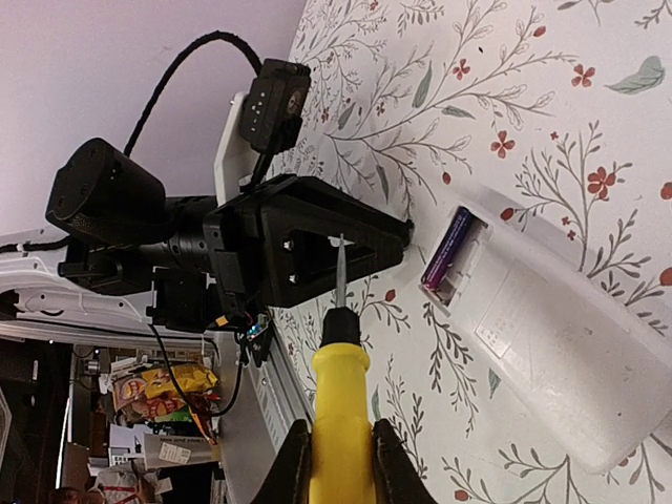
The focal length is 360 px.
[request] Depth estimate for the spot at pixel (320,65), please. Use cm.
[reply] Roughly 38.8 cm.
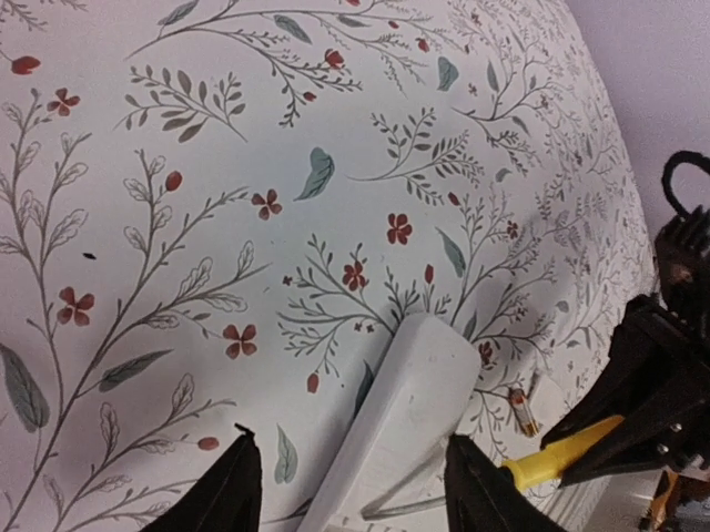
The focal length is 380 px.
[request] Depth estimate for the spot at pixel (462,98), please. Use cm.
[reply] Roughly 22.9 cm.
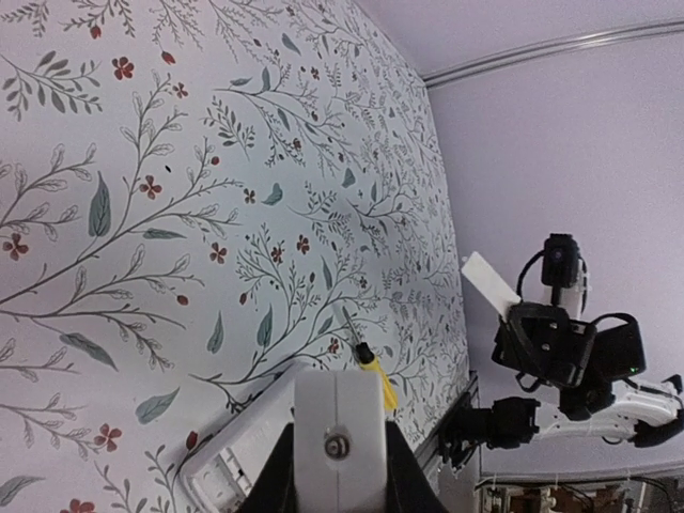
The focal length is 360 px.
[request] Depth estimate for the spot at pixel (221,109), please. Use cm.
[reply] Roughly 24.7 cm.
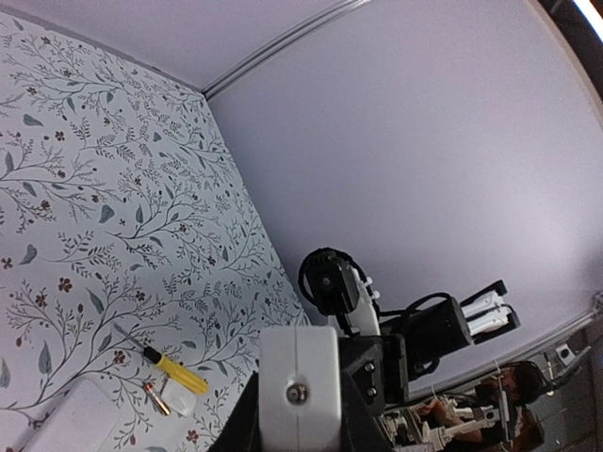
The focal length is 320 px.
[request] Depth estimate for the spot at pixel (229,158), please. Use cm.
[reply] Roughly 78.1 cm.
